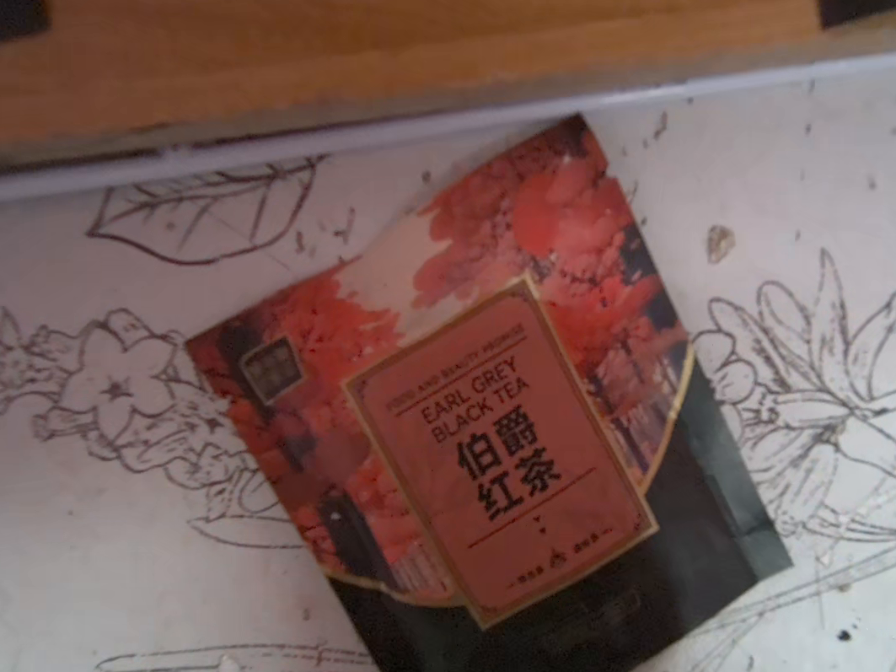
The true width of the Earl Grey bag seen at [485, 443] is 0.077 m.
The Earl Grey bag seen at [485, 443] has a depth from the camera of 0.102 m.
